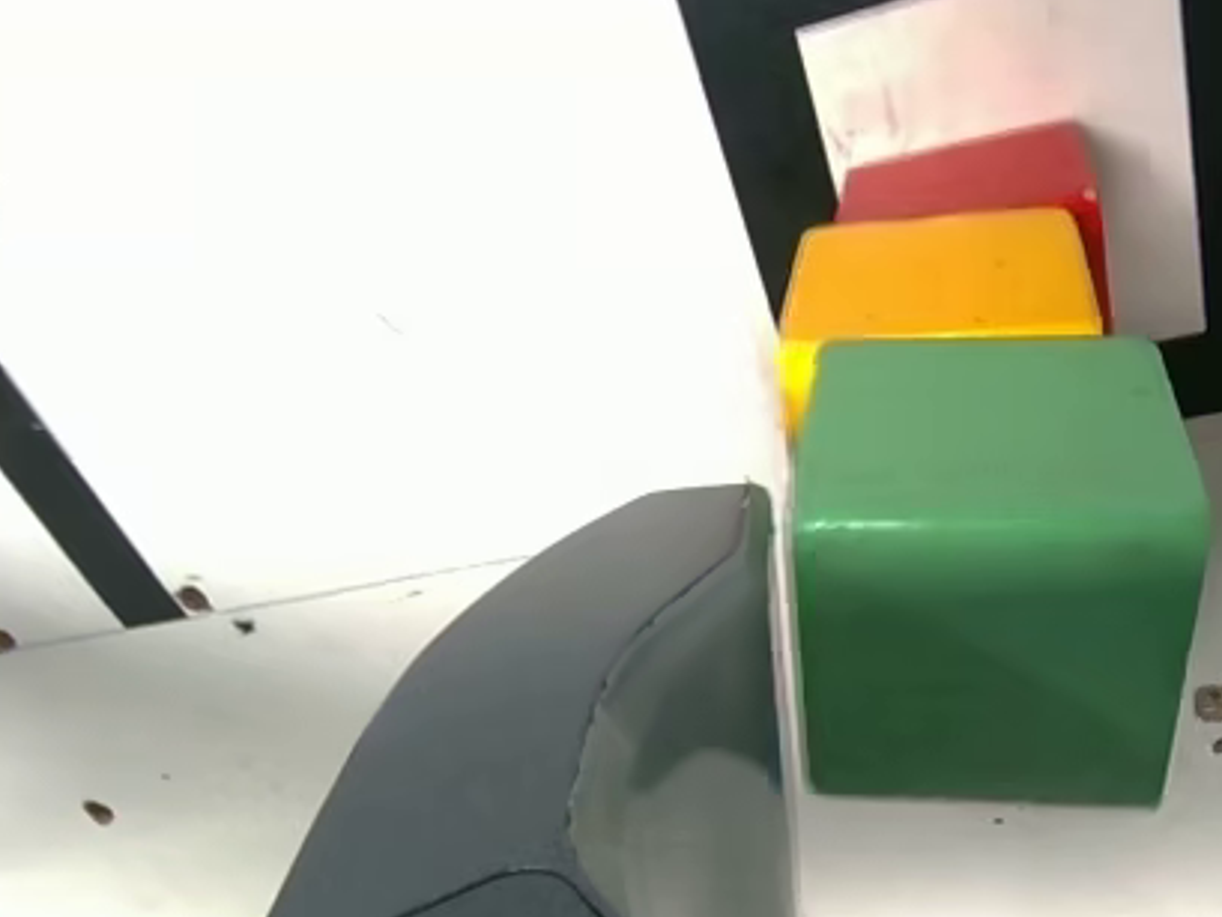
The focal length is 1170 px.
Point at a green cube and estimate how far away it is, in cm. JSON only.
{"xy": [1002, 530], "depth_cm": 9.9}
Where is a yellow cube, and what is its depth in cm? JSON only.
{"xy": [1002, 273], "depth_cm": 14.9}
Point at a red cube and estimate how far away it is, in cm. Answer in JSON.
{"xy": [1029, 168], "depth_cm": 18.4}
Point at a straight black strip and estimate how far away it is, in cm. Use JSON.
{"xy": [40, 461], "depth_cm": 27.1}
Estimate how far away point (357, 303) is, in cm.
23.6
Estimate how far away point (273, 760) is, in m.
0.326
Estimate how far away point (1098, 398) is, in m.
0.113
